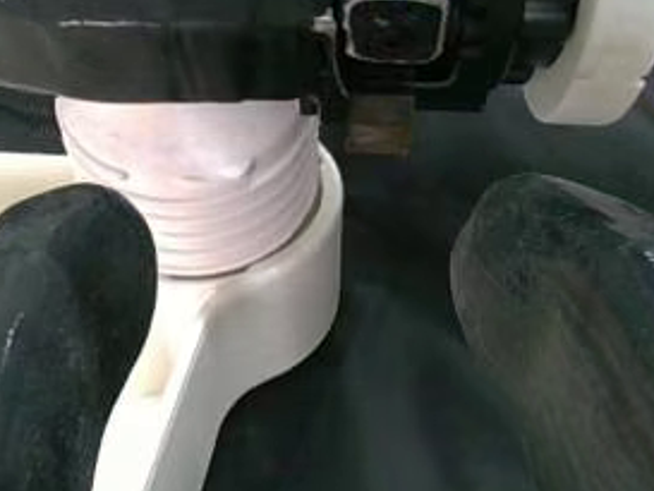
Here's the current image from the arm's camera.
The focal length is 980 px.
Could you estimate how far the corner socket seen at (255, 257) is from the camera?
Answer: Maybe 192 millimetres.
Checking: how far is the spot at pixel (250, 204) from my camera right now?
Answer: Around 183 millimetres.
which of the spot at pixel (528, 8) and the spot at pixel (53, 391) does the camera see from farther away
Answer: The farther one is the spot at pixel (528, 8).
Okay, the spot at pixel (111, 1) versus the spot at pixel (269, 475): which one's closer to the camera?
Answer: It looks like the spot at pixel (111, 1) is nearer.
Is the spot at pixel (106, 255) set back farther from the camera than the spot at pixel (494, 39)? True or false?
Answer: False
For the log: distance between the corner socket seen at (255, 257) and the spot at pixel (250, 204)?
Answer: It's about 14 millimetres.
